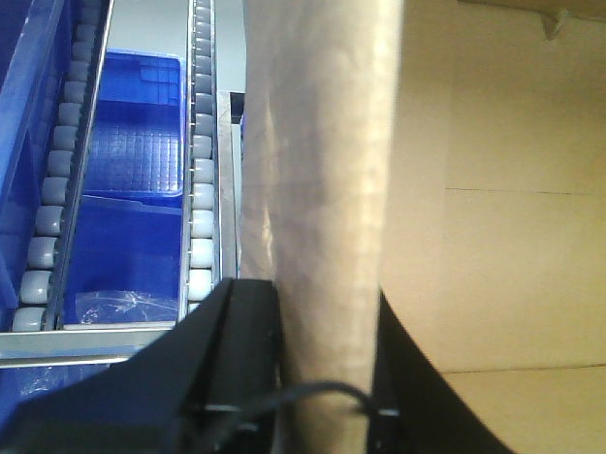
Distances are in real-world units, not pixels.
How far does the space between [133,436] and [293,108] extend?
64 mm

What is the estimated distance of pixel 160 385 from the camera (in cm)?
6.9

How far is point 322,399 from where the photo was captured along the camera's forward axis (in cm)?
7.8

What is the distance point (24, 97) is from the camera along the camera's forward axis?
0.358 meters

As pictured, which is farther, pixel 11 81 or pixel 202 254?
pixel 202 254

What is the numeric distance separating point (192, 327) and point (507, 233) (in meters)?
0.302

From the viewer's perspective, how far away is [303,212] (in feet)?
0.281

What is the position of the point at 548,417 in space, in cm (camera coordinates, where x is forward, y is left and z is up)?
(30.9, -15.2, -11.8)

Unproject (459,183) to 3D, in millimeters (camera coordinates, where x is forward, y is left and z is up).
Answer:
(331, -107, 30)

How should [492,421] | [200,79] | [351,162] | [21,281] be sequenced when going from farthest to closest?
[200,79] → [21,281] → [492,421] → [351,162]

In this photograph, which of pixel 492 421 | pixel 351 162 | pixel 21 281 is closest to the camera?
pixel 351 162

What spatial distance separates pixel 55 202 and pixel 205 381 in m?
0.485

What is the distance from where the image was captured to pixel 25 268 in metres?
0.453

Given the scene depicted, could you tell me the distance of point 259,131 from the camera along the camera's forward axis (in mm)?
141

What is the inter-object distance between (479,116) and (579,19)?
9.9 cm

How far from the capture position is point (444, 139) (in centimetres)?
32.8

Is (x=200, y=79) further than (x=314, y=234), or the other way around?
(x=200, y=79)

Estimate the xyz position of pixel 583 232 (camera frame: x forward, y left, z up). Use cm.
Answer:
(35.9, -20.4, -0.4)

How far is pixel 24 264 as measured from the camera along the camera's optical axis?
1.466 ft

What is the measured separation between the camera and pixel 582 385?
13.52 inches

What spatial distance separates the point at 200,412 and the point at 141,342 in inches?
15.33

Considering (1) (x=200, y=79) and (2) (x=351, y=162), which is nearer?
(2) (x=351, y=162)

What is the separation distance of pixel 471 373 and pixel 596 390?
85 millimetres
